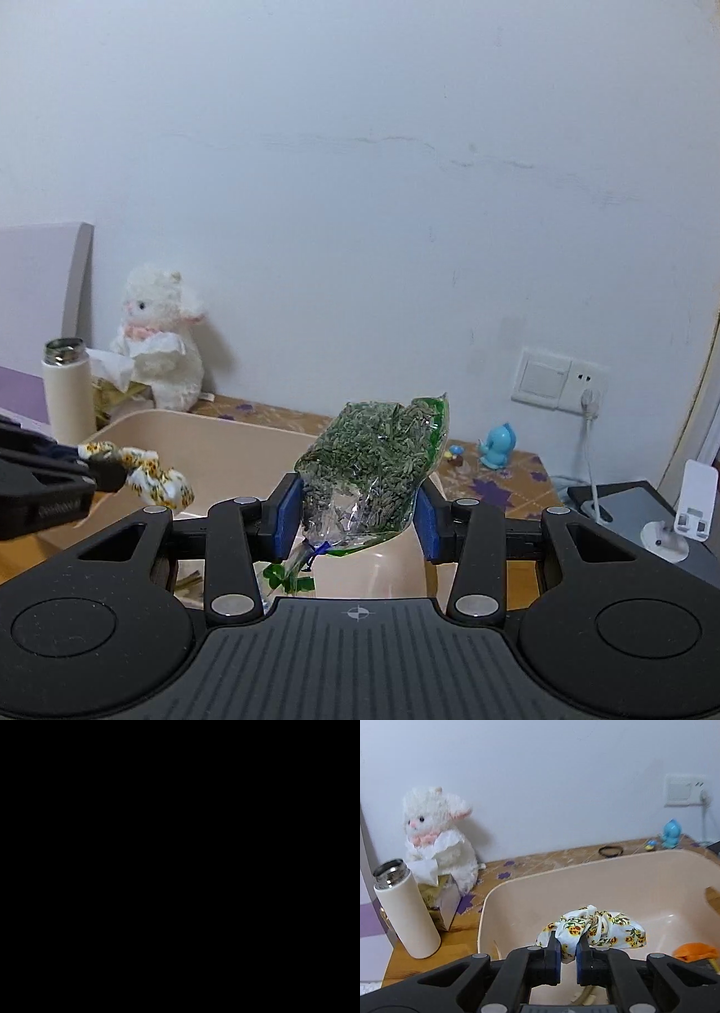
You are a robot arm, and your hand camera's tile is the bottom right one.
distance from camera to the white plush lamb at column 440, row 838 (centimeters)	45.8
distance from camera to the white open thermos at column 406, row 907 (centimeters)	31.9
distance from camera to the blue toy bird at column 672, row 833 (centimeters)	55.9
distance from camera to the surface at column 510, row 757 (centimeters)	51.7
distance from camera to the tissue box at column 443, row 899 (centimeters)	42.0
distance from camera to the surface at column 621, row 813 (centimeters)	61.1
